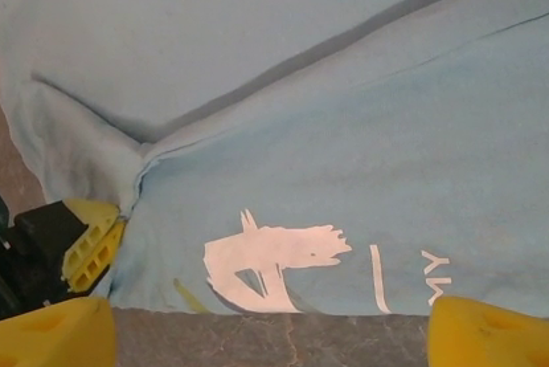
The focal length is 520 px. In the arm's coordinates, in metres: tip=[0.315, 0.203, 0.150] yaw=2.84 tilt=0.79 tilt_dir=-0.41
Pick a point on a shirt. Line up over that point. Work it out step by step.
Shirt: at (369, 11)
Going straight down, the gripper lands at: (538, 127)
Offset right in the image ≈ -0.072 m
Offset up in the image ≈ 0.033 m
Image right, in the arm's axes = (cos(yaw), sin(yaw)) = (cos(2.84), sin(2.84)) = (-0.955, 0.297)
Image up, in the arm's axes = (-sin(yaw), cos(yaw)) = (-0.297, -0.955)
Move = offset right × image right + offset up × image up = -0.072 × (-0.955, 0.297) + 0.033 × (-0.297, -0.955) = (0.059, -0.053) m
Target = tip + move = (0.315, 0.203) + (0.059, -0.053) = (0.374, 0.150) m
Length of the move = √(0.059² + (-0.053)²) = 0.079 m
Lined up already (within 0.02 m)? 0.079 ≥ 0.02, so no
